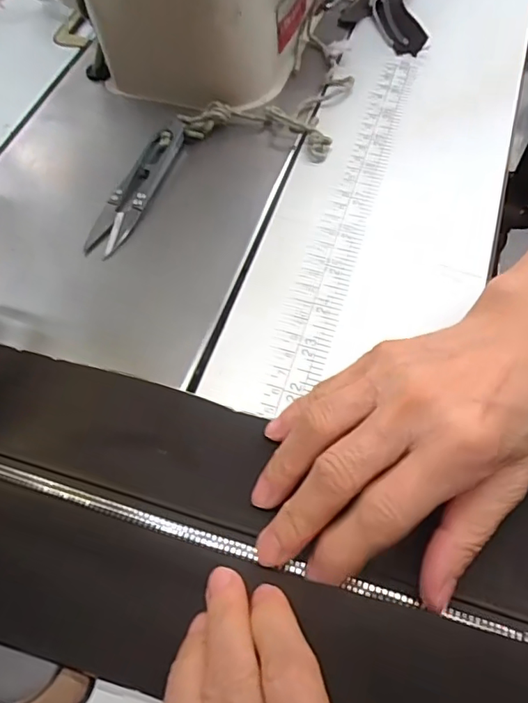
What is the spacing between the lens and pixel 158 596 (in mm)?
208

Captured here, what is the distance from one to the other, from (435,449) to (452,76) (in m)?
0.29

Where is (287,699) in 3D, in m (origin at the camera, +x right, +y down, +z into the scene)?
(0.007, 0.098, 0.153)

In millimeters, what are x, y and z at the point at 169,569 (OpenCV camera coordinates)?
(-37, 86, 214)

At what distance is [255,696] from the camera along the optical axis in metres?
0.16

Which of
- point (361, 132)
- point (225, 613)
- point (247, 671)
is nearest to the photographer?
point (247, 671)

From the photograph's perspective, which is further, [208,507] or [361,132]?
[361,132]

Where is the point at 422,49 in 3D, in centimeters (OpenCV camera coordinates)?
(10.6, -20.2, 36.6)

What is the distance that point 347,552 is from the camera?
0.625 feet

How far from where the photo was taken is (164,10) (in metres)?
0.31

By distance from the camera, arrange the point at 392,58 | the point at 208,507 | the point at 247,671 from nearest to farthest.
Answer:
the point at 247,671
the point at 208,507
the point at 392,58

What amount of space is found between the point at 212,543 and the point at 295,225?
0.17 metres

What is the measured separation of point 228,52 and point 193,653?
0.31 meters

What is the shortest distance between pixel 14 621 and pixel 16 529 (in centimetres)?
3.5

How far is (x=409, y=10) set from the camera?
369 mm

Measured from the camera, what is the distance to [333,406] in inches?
8.13

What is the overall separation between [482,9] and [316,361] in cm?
31.8

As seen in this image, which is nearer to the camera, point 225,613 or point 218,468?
point 225,613

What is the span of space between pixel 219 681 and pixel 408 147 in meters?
0.29

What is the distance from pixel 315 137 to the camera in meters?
0.33

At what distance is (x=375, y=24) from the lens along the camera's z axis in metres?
0.39

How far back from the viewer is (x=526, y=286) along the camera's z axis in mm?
229

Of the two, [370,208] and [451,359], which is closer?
[451,359]
